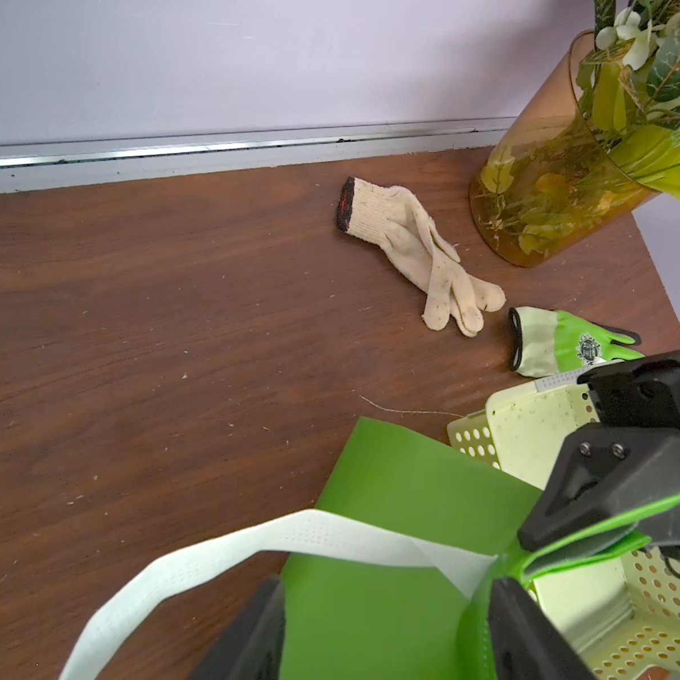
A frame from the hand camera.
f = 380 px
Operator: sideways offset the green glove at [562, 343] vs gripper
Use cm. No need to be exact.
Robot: right by 22 cm
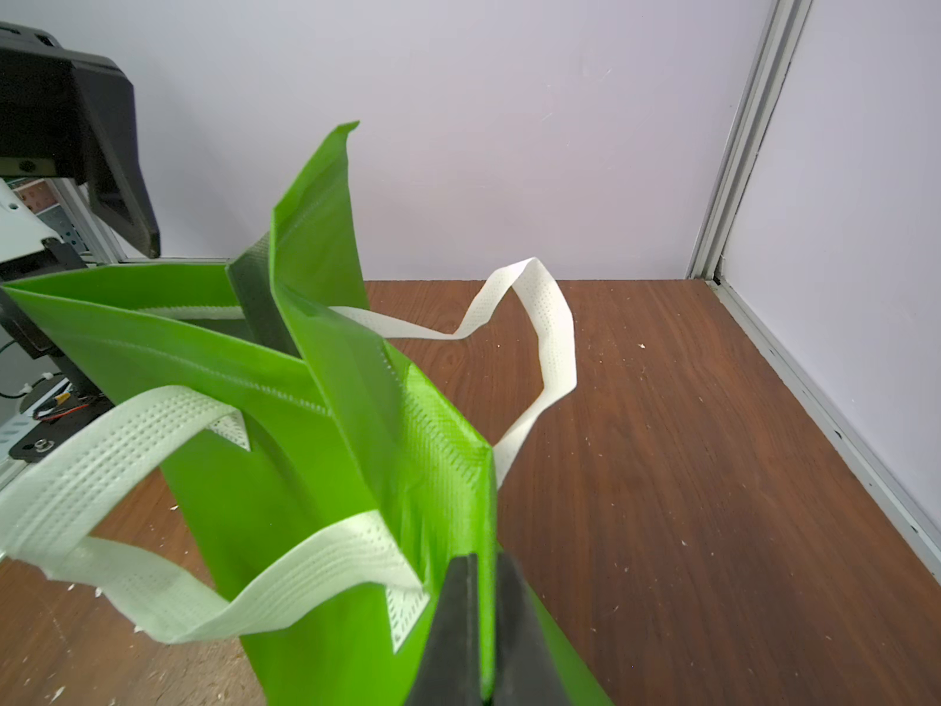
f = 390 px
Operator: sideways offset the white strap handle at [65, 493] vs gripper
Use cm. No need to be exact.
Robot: left by 11 cm
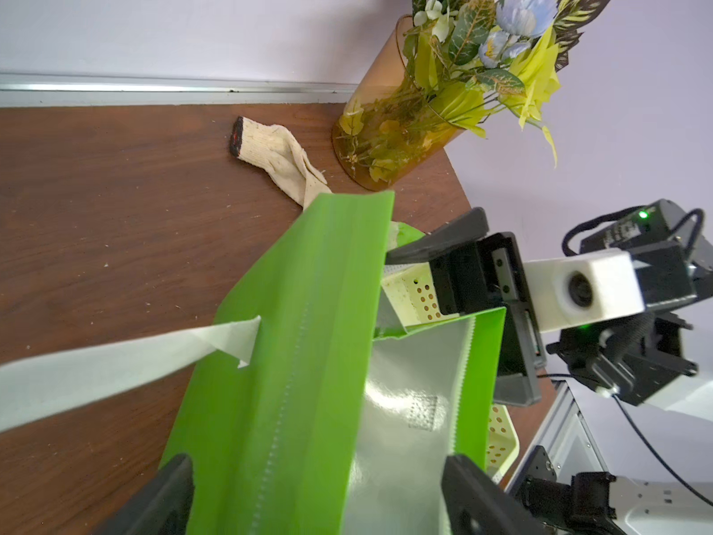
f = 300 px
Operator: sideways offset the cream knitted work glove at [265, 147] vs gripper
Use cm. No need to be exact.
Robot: left by 7 cm
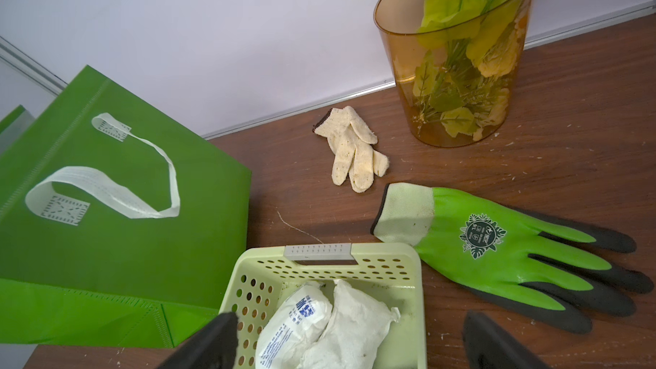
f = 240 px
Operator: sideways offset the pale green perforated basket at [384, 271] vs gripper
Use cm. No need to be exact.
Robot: right by 5 cm
